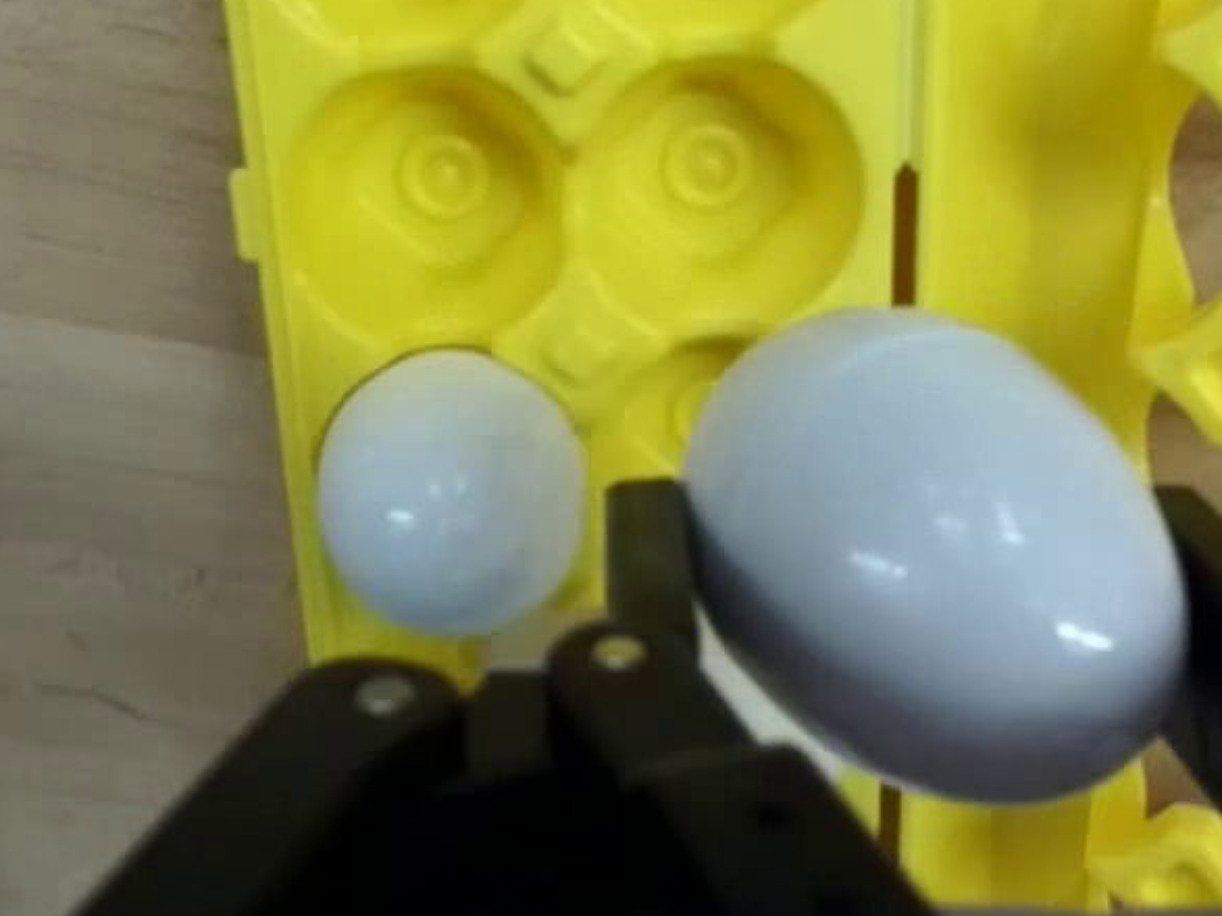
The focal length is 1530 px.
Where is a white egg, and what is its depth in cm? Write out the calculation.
Pixel: (896, 502)
Endpoints: (744, 358), (1125, 762)
Size in pixels = √((1125 − 744)² + (762 − 358)²) = 555 px
True size ≈ 5.5 cm
Depth = focal length × true size / size in pixels = 1530 × 5.5 / 555 = 15.2 cm
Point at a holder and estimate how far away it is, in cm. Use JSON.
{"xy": [567, 59], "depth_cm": 23.3}
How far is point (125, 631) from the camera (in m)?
0.31
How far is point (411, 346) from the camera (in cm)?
26.2
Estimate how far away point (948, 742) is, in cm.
14.3
